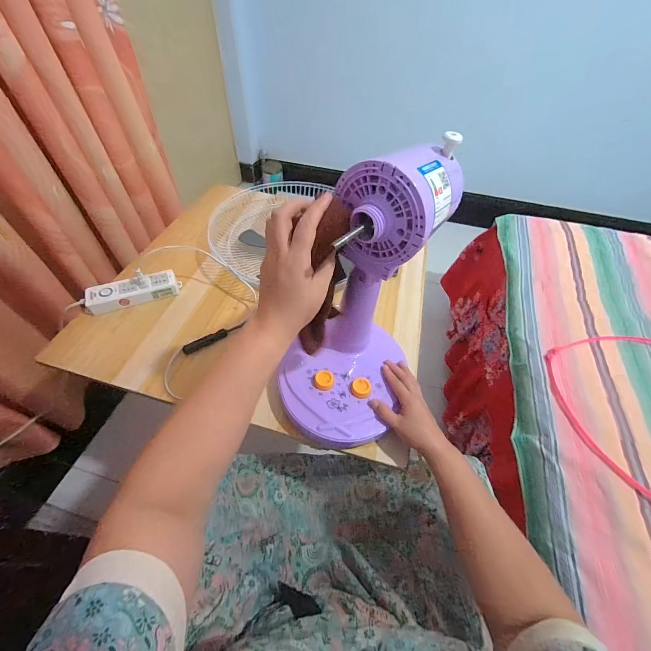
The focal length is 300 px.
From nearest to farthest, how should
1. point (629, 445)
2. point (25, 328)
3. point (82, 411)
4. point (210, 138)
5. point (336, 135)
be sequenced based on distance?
point (629, 445) → point (25, 328) → point (82, 411) → point (210, 138) → point (336, 135)

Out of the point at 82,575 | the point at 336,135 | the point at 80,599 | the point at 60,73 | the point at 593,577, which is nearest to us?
the point at 80,599

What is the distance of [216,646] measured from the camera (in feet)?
1.226

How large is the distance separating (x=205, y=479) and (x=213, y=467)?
1.2 centimetres

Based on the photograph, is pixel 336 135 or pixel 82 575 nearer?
pixel 82 575

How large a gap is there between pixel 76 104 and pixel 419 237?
85.9cm

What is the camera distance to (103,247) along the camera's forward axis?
85.3cm

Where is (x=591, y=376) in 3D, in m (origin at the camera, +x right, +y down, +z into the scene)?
(0.571, 0.110, 0.657)

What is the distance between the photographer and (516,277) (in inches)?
34.65

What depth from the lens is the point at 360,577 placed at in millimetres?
503

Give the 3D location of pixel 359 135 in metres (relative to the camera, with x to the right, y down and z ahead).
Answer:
(0.263, -1.456, 2.308)

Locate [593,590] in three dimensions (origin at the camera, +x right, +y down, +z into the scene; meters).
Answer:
(0.385, 0.380, 0.444)

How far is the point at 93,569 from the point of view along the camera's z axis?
221 mm

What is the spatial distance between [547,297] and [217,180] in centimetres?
192.3

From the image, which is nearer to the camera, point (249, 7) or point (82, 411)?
point (82, 411)

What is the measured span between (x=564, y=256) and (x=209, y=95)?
1.892 metres

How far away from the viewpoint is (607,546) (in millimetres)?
472

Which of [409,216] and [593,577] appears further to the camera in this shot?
[593,577]

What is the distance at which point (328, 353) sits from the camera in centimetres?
55.4

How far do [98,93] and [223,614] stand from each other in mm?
1050

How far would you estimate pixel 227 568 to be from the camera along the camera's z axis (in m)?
0.428

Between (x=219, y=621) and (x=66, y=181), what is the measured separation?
36.66 inches

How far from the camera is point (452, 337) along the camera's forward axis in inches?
47.43
